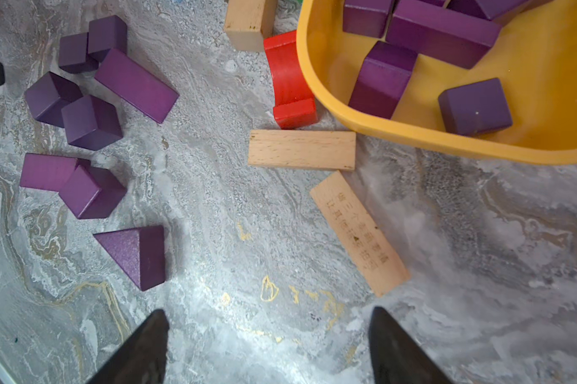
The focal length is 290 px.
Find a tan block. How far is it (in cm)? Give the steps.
Position in the image: (301, 149)
Edges: (249, 147), (355, 151)
Size in pixels = √((355 - 249)² + (151 - 147)²) = 106 px
True size ≈ 7.4 cm
Distance = focal length × true size / size in pixels = 290 × 7.4 / 106 = 20.2 cm
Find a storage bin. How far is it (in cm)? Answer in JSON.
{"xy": [428, 142], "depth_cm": 13.3}
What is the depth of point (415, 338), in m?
0.181
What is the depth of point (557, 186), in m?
0.174
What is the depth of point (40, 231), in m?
0.259
